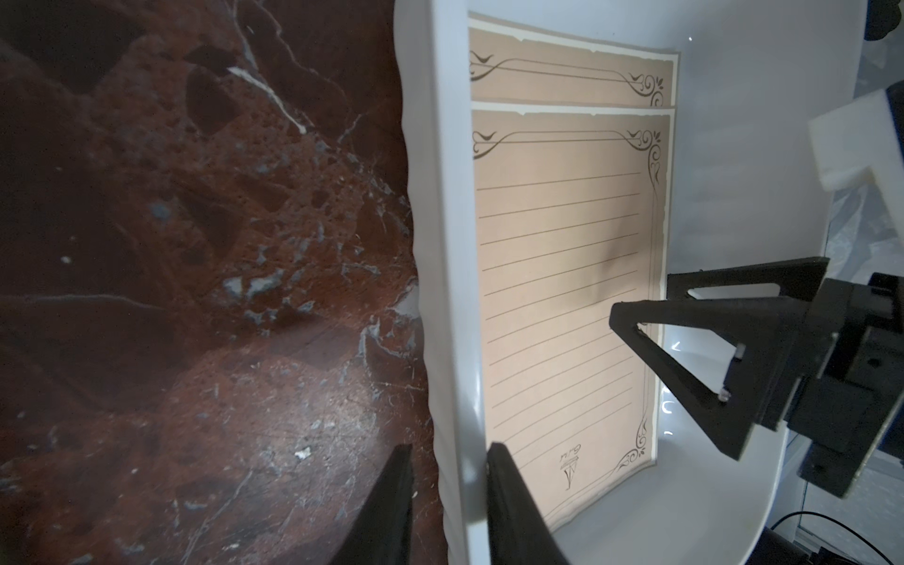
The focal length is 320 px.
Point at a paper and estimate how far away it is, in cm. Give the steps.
Position in the image: (572, 173)
Edge pixels: (555, 527), (573, 106)
Apparent size = √((573 − 555)² + (527 − 106)²) = 421 px
Actual size ≈ 24.8 cm
Distance from the camera = focal length × actual size / apparent size = 320 × 24.8 / 421 = 18.9 cm
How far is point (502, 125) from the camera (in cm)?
14.7
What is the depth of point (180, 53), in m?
0.10
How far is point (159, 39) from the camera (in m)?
0.10
